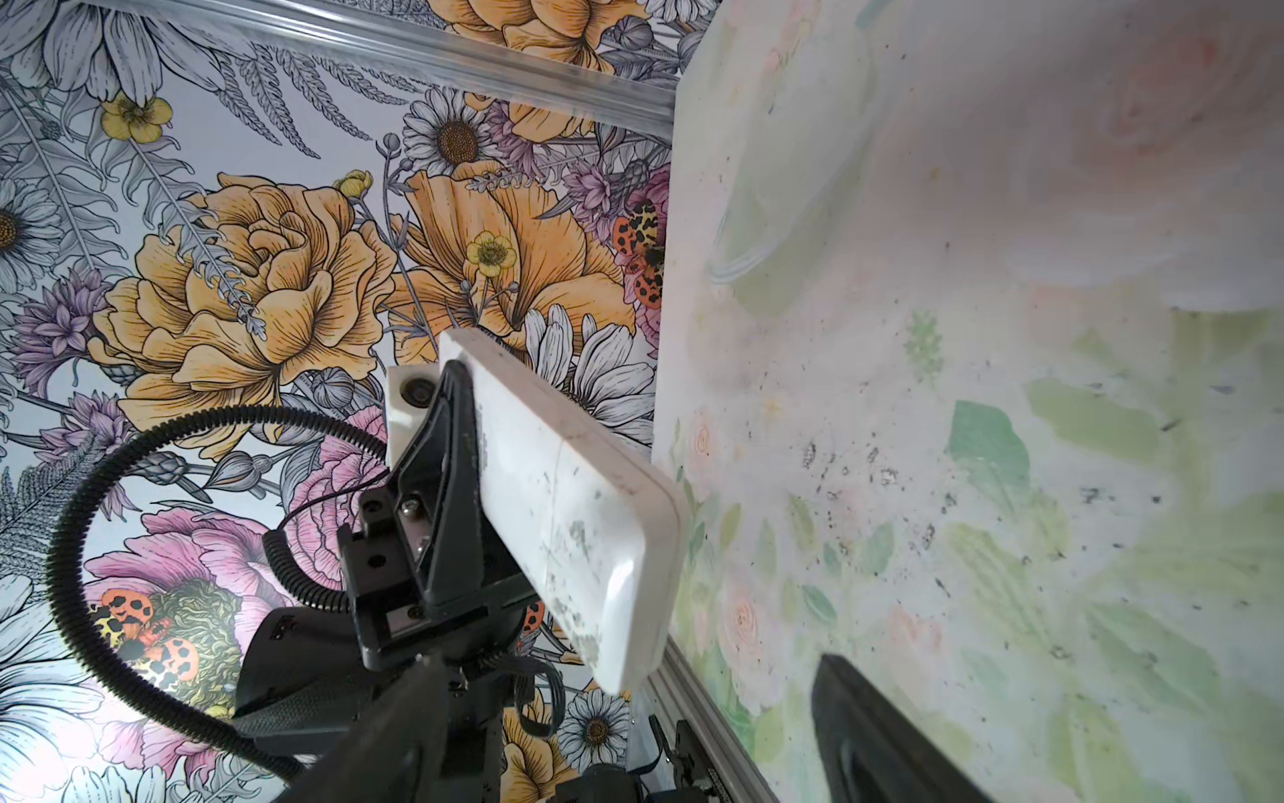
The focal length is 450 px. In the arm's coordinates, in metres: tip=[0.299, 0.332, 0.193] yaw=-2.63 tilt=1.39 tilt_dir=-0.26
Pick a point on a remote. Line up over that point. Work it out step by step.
Remote: at (576, 513)
Spot straight below the gripper: (1195, 643)
Error right in the image ~ -0.012 m
Error up in the image ~ 0.034 m
Image right, in the arm's axes = (cos(yaw), sin(yaw)) = (cos(-2.63), sin(-2.63)) = (-0.872, -0.490)
Image up, in the arm's axes = (-sin(yaw), cos(yaw)) = (0.490, -0.872)
Move = error right * image right + error up * image up = -0.012 * (-0.872, -0.490) + 0.034 * (0.490, -0.872) = (0.027, -0.024) m
Goal = tip + move = (0.299, 0.332) + (0.027, -0.024) = (0.326, 0.308) m
Distance to move = sqrt(0.027**2 + (-0.024)**2) = 0.036 m
Lined up before moving (within 0.02 m)? 0.036 >= 0.02, so no
